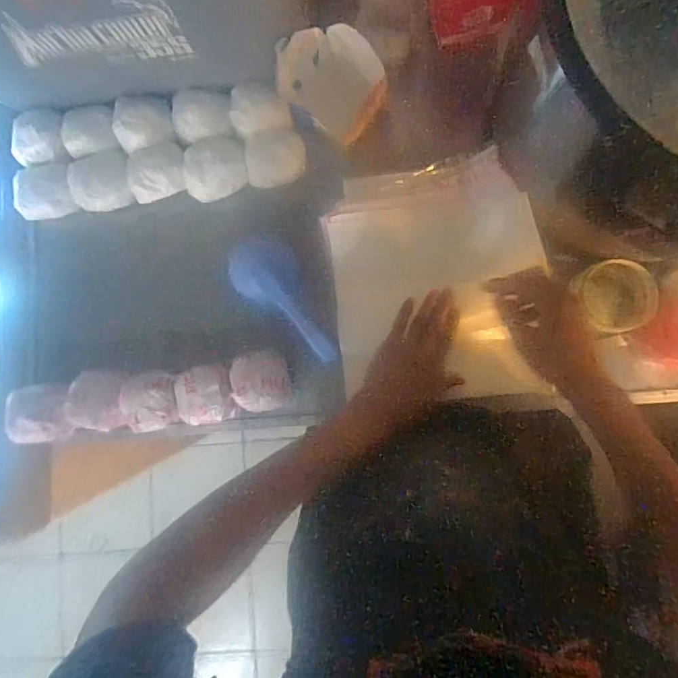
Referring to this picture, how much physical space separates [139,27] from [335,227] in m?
0.33

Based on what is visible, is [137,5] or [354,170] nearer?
[137,5]

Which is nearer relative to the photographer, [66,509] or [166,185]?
[166,185]

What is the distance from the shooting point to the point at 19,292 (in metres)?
0.76

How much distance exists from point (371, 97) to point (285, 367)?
38.2cm

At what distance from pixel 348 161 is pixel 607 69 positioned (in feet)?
1.19

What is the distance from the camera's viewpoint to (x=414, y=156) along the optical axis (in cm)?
66.2

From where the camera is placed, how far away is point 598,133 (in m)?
0.50

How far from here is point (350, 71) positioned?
64.0cm

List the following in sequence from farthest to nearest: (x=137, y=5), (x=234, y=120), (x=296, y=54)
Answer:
(x=234, y=120)
(x=296, y=54)
(x=137, y=5)

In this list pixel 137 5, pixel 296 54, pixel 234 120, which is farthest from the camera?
pixel 234 120

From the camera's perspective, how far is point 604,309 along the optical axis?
611 mm

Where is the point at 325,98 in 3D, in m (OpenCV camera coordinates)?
(-0.019, -0.353, 0.652)

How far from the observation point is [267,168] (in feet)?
2.07

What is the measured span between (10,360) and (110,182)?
308mm

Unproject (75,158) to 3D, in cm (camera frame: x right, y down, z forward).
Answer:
(-38.8, -27.0, 69.9)

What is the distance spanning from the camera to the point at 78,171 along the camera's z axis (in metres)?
0.70

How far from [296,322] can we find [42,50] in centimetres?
44.4

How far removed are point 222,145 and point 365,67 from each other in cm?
23.4

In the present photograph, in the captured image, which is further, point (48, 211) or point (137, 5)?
point (48, 211)

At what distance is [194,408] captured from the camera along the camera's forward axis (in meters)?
0.66

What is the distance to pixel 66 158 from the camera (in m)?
0.70

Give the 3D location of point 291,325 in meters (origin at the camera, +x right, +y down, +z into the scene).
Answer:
(-0.063, -0.020, 0.647)
